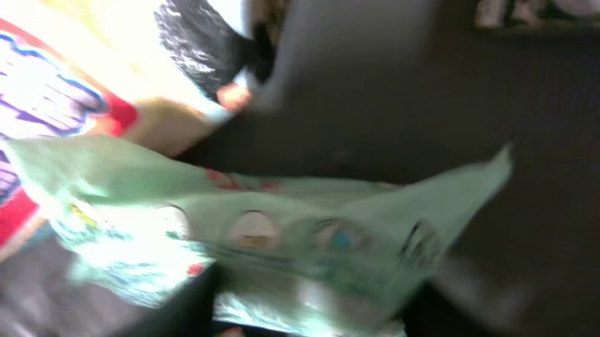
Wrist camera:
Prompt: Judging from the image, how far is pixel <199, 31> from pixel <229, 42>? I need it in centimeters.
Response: Straight line: 0.6 cm.

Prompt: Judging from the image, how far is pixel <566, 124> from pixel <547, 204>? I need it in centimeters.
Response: Straight line: 2.7 cm.

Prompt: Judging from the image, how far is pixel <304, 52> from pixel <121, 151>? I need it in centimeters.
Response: Straight line: 5.9 cm.

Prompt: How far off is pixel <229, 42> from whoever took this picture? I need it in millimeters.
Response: It's about 63 mm away.

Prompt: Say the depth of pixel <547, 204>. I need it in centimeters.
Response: I'd estimate 9.9 cm.

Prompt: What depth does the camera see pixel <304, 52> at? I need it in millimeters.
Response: I'd say 94 mm.

